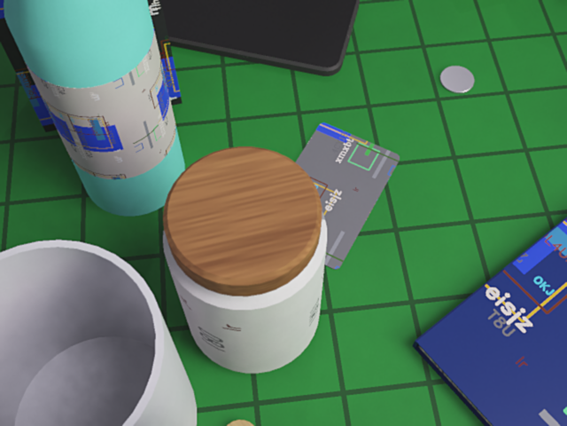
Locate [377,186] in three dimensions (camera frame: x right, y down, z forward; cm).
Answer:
(5.5, -1.5, 42.2)

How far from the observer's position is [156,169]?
38.6 centimetres

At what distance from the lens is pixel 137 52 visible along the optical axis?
31.6 cm

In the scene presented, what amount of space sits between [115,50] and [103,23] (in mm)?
14

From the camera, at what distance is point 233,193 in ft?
0.956

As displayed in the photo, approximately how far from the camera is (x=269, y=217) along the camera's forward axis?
286 millimetres

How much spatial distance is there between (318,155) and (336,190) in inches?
1.03

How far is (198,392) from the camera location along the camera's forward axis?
1.195 ft

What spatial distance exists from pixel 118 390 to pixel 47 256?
0.101 meters

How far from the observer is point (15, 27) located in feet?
0.971

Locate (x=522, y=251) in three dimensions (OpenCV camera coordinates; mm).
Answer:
(133, 22, 402)

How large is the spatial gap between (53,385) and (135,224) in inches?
3.90

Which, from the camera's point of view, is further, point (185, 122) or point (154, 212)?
point (185, 122)

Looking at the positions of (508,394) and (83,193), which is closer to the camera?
(508,394)

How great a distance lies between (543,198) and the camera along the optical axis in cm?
41.9

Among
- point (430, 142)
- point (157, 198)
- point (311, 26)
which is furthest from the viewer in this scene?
point (311, 26)

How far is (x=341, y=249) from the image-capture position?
40.2 cm
